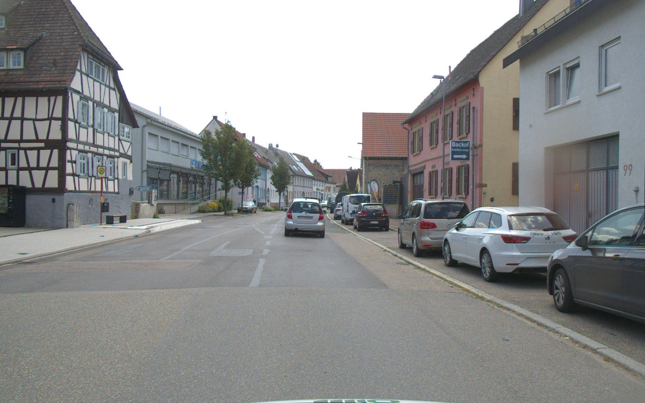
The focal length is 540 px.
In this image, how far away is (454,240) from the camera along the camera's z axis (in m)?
13.1

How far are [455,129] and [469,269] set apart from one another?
19.6m

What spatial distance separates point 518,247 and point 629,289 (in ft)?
12.8

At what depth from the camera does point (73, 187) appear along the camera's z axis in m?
27.2

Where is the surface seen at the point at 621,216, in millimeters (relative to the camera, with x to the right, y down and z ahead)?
(3764, 218, 6954)

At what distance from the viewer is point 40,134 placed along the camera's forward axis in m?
26.5

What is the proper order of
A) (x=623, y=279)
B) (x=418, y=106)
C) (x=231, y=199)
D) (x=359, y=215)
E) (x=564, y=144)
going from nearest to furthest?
(x=623, y=279), (x=564, y=144), (x=359, y=215), (x=418, y=106), (x=231, y=199)

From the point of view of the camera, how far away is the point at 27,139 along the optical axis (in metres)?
26.7

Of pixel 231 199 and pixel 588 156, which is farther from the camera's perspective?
pixel 231 199

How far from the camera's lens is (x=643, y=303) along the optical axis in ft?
20.0

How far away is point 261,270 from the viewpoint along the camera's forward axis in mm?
11657

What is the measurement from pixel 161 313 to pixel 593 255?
5.70 m

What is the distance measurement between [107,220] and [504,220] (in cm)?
2488

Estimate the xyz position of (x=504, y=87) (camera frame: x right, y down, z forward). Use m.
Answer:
(8.81, -5.27, 27.08)

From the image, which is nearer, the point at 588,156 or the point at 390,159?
the point at 588,156

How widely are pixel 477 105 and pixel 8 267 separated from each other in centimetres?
2181

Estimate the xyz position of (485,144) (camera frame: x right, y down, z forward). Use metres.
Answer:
(7.87, -2.55, 27.03)

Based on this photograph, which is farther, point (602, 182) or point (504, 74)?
point (504, 74)

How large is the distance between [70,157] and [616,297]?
2608 cm

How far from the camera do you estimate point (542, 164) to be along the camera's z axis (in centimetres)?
1997

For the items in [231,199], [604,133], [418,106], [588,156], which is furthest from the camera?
[231,199]

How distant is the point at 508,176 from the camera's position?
88.8ft

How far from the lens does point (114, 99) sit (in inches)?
1293
